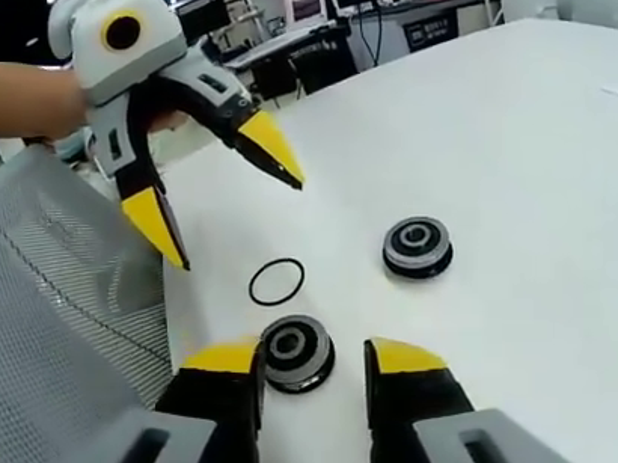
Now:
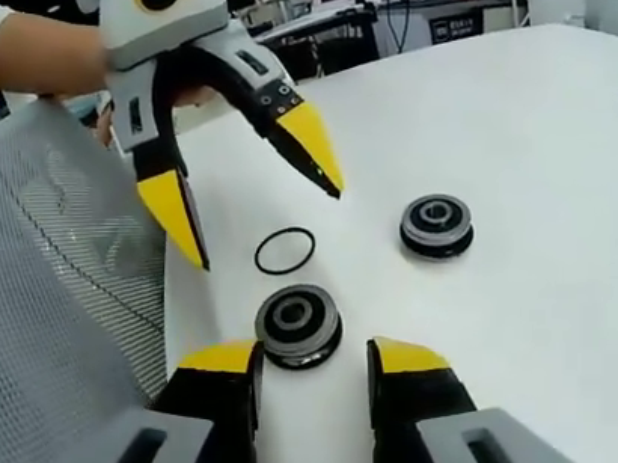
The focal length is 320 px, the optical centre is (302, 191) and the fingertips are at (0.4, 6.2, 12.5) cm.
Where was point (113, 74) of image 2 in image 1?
[92, 110]
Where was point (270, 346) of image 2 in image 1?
[269, 372]
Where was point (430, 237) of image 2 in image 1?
[411, 260]
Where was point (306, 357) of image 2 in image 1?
[303, 382]
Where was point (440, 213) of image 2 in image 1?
[420, 236]
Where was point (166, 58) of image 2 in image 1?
[137, 89]
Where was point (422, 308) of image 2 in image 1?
[408, 326]
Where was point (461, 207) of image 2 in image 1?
[440, 228]
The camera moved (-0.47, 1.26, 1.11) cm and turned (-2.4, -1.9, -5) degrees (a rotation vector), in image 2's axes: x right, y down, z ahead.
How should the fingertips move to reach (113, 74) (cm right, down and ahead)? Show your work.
In image 1: (92, 110)
Lens distortion: too large to triangulate
Depth by eye ≈ 16.1 cm
Right of the camera ≈ -11.5 cm
Down from the camera ≈ -7.1 cm
From the fingertips = (right, down, depth) - fingertips = (-11.5, -7.1, 16.1) - (0.4, 6.2, 12.5) = (-11.9, -13.3, 3.6) cm
If I closed now, would that point be between the fingertips? no
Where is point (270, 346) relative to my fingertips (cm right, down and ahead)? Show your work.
In image 1: (269, 372)
Lens distortion: too large to triangulate
Depth by eye ≈ 13.7 cm
Right of the camera ≈ -1.5 cm
Down from the camera ≈ 7.2 cm
From the fingertips = (right, down, depth) - fingertips = (-1.5, 7.2, 13.7) - (0.4, 6.2, 12.5) = (-1.9, 1.0, 1.2) cm
If I closed now, would that point be between the fingertips? maybe
